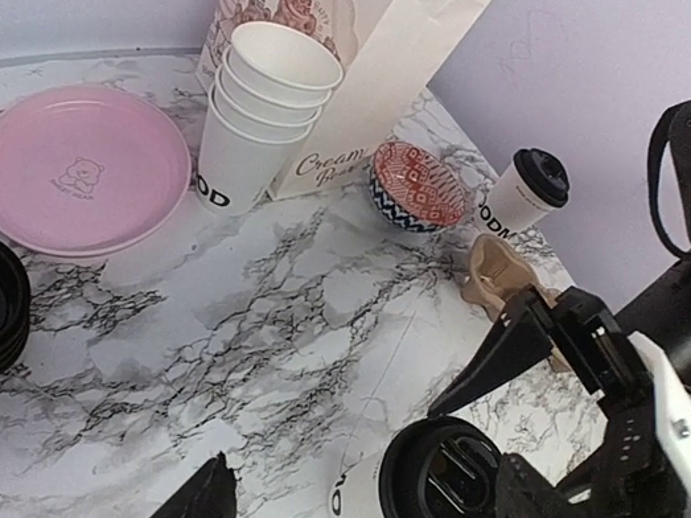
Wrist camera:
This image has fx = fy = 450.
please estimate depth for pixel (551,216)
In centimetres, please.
~71.2 cm.
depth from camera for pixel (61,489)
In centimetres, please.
~22.2 cm.
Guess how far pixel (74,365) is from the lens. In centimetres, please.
~27.0 cm.
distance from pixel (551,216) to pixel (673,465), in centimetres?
~67.6 cm.
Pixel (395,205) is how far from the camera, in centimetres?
~43.9 cm.
